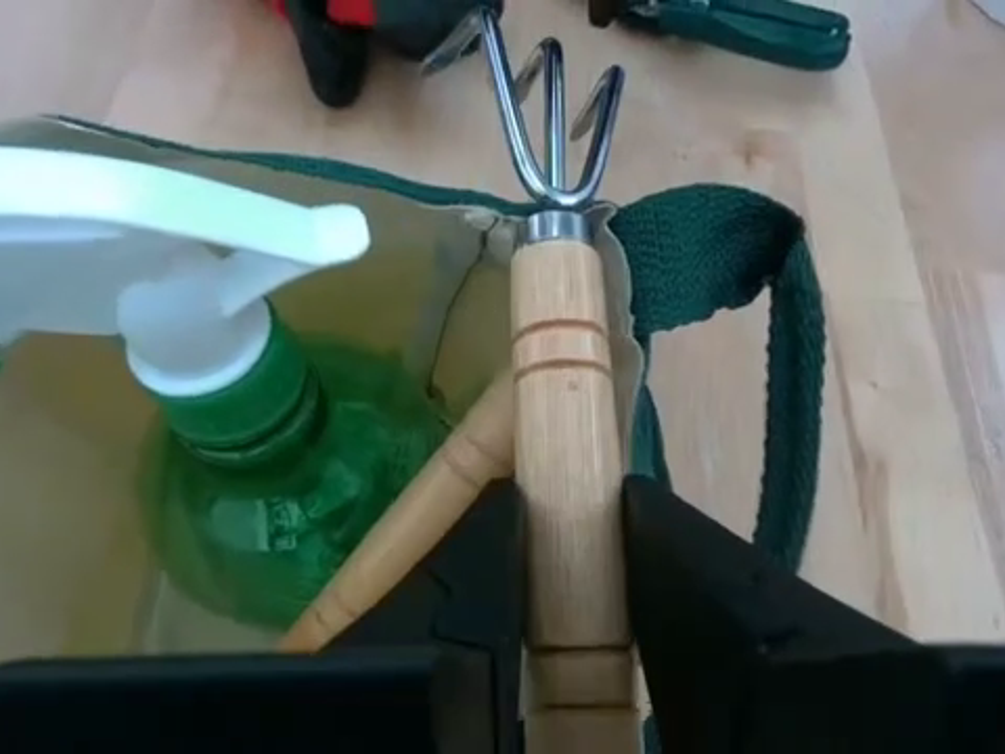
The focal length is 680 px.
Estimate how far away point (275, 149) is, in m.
0.309
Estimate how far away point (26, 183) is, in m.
0.100
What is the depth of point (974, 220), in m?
0.321
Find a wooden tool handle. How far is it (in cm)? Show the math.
Location: (570, 463)
Edges: (527, 499), (617, 495)
Size in the image = √((617 − 527)² + (499 − 495)²) = 90 px
True size ≈ 1.3 cm
Depth = focal length × true size / size in the image = 680 × 1.3 / 90 = 9.8 cm
